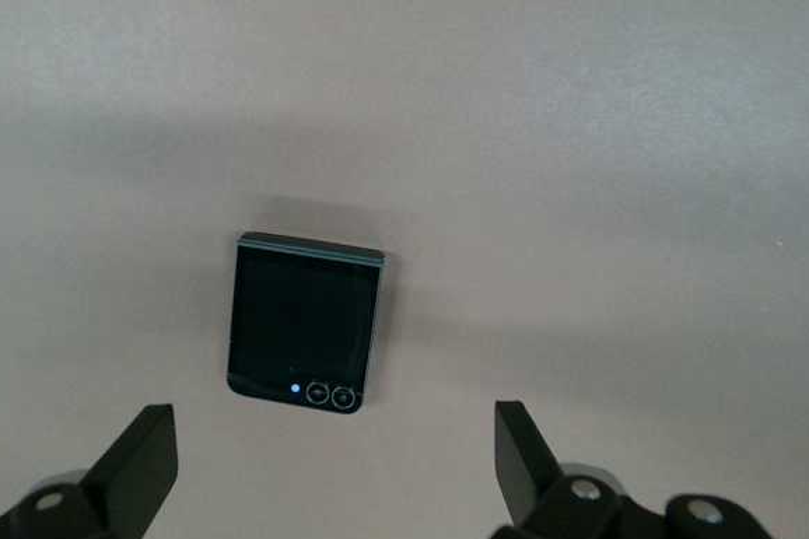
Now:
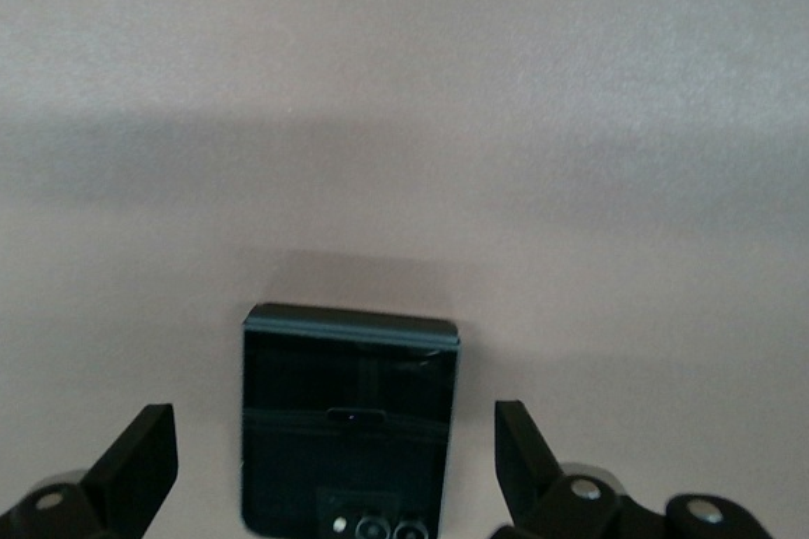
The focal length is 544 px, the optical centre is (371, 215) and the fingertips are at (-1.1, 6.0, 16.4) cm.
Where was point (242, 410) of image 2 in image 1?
[233, 303]
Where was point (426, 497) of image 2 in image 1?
[355, 371]
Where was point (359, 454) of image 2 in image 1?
[311, 337]
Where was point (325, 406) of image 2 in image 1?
[292, 303]
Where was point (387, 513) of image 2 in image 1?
[328, 380]
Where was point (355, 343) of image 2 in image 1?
[313, 258]
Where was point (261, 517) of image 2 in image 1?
[241, 380]
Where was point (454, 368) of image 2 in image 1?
[377, 280]
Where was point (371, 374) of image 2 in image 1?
[323, 282]
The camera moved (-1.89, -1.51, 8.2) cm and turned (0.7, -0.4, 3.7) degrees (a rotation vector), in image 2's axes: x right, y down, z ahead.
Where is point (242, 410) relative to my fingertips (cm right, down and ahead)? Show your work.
Match in image 1: (233, 303)
Lens distortion: small
With the camera's turn undone = (233, 303) rotated by (-0.7, 0.4, -3.7) degrees = (243, 318)
Parallax in y = 318 - 410 = -92 px
Pixels from centre = 318 - 215 = 103 px
Depth = (focal length × move down - pixels from centre × move ahead) / parallax = (544 × (-1.51) - 103 × 8.2) / (-92) = (-821.44 - 844.6) / (-92) = -1666.04 / (-92) = 18.1 cm
Right of the camera = (x - centre x) × depth / focal length = (242 - 371) × 18.1 / 544 = -4.3 cm
Down from the camera = (y - centre y) × depth / focal length = (410 - 215) × 18.1 / 544 = 6.5 cm
Offset = (right, down, depth) - fingertips = (-4.3, 6.5, 18.1) - (-1.1, 6.0, 16.4) = (-3.2, 0.5, 1.7) cm
Between the fingers? no
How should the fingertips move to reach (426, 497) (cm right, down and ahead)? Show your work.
Match in image 1: (355, 371)
Lens distortion: small
With the camera's turn undone = (355, 371) rotated by (-0.7, 0.4, -3.7) degrees = (369, 379)
Parallax in y = 379 - 497 = -118 px
Pixels from centre = 379 - 215 = 164 px
Depth = (focal length × move down - pixels from centre × move ahead) / parallax = (544 × (-1.51) - 164 × 8.2) / (-118) = (-821.44 - 1344.8) / (-118) = -2166.24 / (-118) = 18.4 cm
Right of the camera = (x - centre x) × depth / focal length = (426 - 371) × 18.4 / 544 = 1.9 cm
Down from the camera = (y - centre y) × depth / focal length = (497 - 215) × 18.4 / 544 = 9.5 cm
Offset = (right, down, depth) - fingertips = (1.9, 9.5, 18.4) - (-1.1, 6.0, 16.4) = (3.0, 3.5, 2.0) cm
Between the fingers? no
